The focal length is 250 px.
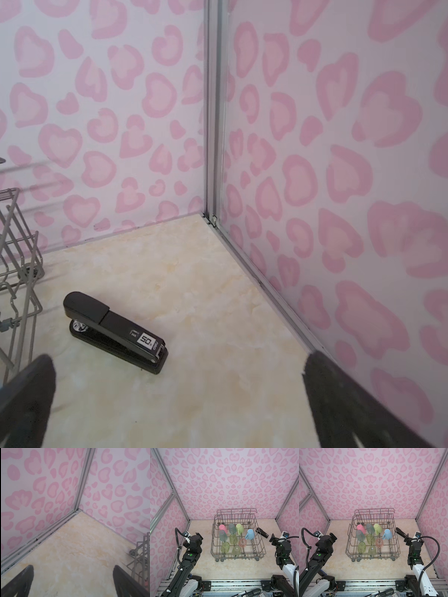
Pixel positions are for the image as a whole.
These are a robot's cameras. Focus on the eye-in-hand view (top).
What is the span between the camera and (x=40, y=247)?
475 mm

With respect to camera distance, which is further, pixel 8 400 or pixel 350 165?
pixel 350 165

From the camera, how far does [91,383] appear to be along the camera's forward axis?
11.08 inches

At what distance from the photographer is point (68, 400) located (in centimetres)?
26.4

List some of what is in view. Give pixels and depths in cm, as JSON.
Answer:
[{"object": "small black stapler", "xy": [119, 334], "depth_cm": 29.1}]

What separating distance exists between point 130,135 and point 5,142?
0.219 metres

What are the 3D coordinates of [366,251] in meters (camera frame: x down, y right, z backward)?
(0.030, 0.158, -0.324)

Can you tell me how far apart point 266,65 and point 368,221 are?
25.0 centimetres

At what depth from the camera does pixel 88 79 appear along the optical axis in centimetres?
39.4

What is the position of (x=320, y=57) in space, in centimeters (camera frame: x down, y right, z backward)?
(-18.0, 10.6, -31.7)

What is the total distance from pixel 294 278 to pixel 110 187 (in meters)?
0.391

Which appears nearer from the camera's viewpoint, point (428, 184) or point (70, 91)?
point (428, 184)

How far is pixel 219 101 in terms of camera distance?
19.50 inches

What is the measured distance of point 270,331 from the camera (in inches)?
14.38

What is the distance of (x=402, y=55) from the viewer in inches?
9.97

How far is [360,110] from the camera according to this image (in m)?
0.294

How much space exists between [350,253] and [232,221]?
0.931ft

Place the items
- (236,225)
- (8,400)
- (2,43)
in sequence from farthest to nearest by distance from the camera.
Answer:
1. (236,225)
2. (2,43)
3. (8,400)
